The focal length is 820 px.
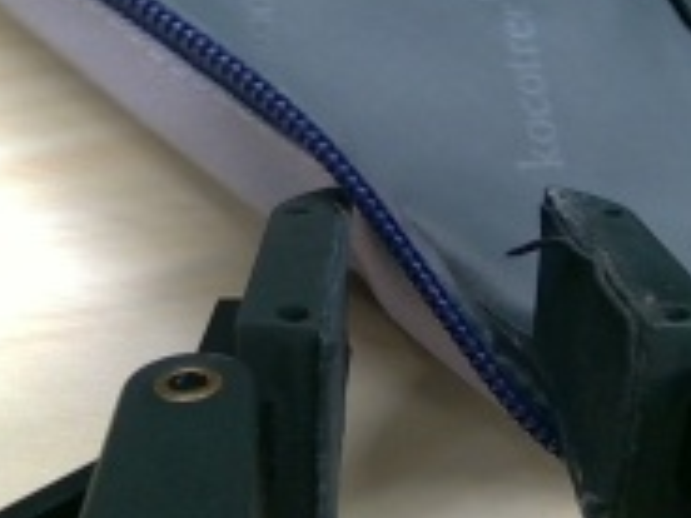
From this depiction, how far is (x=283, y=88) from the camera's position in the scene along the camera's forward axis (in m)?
0.143

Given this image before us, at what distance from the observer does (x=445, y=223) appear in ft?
0.444

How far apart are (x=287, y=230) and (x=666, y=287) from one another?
1.61 inches

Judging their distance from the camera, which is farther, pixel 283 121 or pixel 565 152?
pixel 565 152

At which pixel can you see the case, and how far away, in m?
(632, 50), 0.168 m

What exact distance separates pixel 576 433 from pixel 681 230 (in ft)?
0.239

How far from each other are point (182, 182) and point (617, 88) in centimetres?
9.1

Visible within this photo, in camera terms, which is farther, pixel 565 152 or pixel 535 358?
pixel 565 152

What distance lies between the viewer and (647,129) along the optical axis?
16.0 centimetres

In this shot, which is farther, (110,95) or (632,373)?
(110,95)

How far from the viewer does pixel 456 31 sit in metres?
0.162

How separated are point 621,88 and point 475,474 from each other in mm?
85

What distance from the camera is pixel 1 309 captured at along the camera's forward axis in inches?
4.99

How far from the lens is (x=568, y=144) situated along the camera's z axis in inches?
6.03

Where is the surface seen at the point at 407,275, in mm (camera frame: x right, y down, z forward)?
(9, 2, 111)

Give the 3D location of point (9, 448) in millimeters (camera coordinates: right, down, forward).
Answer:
(-48, 27, 119)

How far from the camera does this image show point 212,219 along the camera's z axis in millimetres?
131

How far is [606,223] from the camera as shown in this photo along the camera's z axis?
9.4cm
